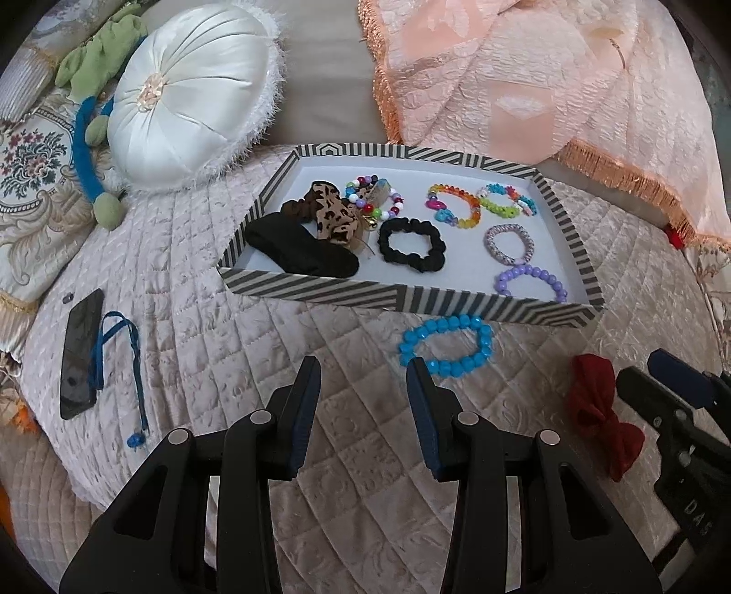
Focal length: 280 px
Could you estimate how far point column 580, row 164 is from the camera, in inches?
12.1 inches
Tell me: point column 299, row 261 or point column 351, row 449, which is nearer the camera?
Point column 351, row 449
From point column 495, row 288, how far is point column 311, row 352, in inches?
6.4 inches
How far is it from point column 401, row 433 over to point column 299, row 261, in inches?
5.5 inches
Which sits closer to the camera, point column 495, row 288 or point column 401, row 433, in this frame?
Point column 401, row 433
